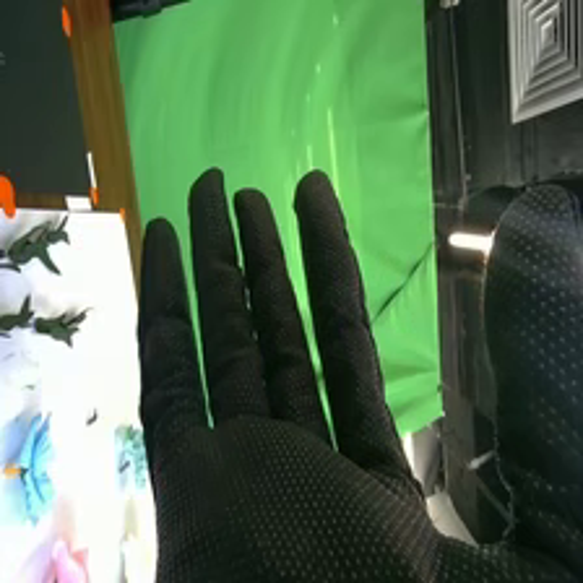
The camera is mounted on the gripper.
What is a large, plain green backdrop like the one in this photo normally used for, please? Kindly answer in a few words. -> Chroma keying in filming or photography
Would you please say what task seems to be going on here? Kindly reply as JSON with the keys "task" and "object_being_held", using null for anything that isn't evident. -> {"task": "holding an open gloved hand up in front of the camera", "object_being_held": null}
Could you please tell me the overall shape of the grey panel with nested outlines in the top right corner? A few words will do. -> Square, with concentric squares
How far off is the white sheet at (97, 266) from whoever took this picture? -> The photo places the white sheet at (97, 266) at a depth of 13.3 in.
